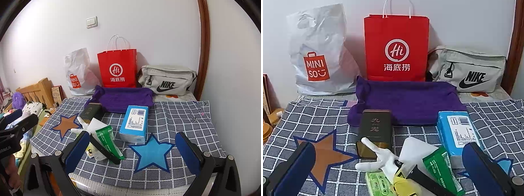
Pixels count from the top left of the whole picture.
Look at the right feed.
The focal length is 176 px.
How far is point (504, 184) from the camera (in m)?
0.06
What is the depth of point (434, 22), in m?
0.68
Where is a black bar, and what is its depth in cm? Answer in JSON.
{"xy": [432, 186], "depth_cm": 28.9}
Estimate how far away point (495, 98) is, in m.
0.65
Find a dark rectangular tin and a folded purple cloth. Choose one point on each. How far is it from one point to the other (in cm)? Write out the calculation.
Dark rectangular tin: at (375, 129), depth ≈ 40.3 cm
Folded purple cloth: at (407, 100), depth ≈ 61.2 cm
Gap in the image plane ≈ 11.0 cm
Depth gap = 61.2 - 40.3 = 20.9 cm
Distance = sqrt(gap in the image plane^2 + depth gap^2) = sqrt(11.0^2 + 20.9^2) = 23.6 cm
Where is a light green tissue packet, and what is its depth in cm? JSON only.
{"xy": [381, 186], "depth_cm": 30.4}
